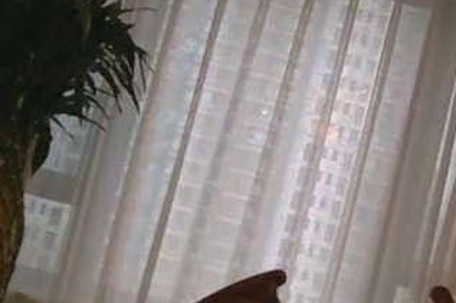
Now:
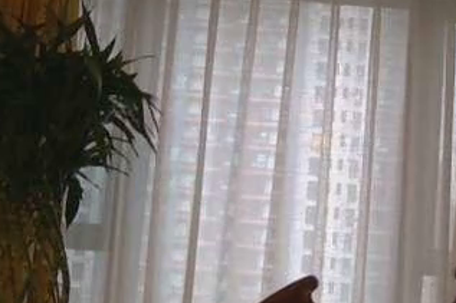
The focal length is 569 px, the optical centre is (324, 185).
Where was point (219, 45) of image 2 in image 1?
[228, 12]
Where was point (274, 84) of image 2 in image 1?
[279, 62]
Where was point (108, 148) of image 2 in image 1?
[87, 99]
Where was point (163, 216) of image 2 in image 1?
[139, 179]
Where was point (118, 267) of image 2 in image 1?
[83, 225]
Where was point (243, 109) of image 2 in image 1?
[244, 83]
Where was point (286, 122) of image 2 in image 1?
[286, 104]
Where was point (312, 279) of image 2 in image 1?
[282, 273]
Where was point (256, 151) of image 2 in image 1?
[251, 127]
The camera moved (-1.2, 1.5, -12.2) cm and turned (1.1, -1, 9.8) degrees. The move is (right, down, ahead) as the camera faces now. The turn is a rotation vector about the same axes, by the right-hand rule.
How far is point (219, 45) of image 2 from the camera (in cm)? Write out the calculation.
In image 1: (228, 12)
Lens distortion: small
Corrected for the turn = (228, 12) rotated by (-1.1, 1, -9.8) degrees = (212, 42)
Shift in x = 212 - 219 = -7 px, too small to triangulate
Depth ≈ 267.8 cm
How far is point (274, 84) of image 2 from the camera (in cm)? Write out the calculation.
In image 1: (279, 62)
Lens distortion: small
Corrected for the turn = (279, 62) rotated by (-1.1, 1, -9.8) degrees = (270, 82)
Shift in x = 270 - 274 = -4 px, too small to triangulate
Depth ≈ 267.1 cm
